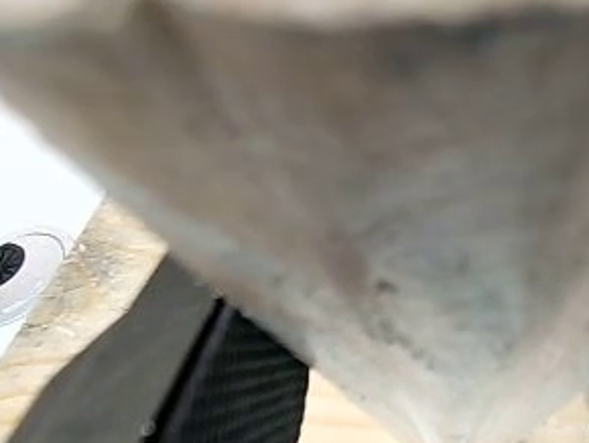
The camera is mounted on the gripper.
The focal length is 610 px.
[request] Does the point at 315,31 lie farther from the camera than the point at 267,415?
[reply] no
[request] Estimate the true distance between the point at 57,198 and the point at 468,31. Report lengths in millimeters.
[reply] Somewhere around 343 mm.
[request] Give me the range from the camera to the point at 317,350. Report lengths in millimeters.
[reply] Close to 74 mm.
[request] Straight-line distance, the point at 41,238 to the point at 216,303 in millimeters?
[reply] roughly 288 mm
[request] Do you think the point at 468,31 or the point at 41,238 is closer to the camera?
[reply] Should be the point at 468,31.
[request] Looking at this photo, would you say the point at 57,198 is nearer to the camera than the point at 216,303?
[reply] no
